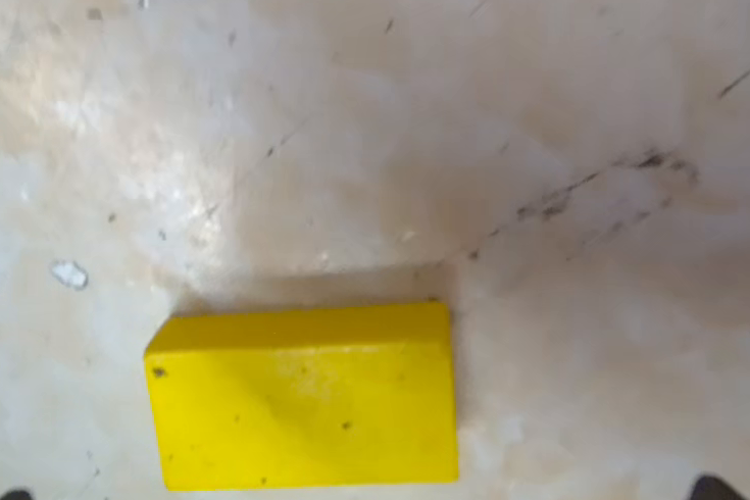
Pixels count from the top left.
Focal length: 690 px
What's the biggest dimension of the yellow block at x=288, y=398 (millimeters)? Roughly is fine. 60
Along the viewing direction, how far away is the yellow block at x=288, y=398 (millimeters)? Roughly is fine. 134
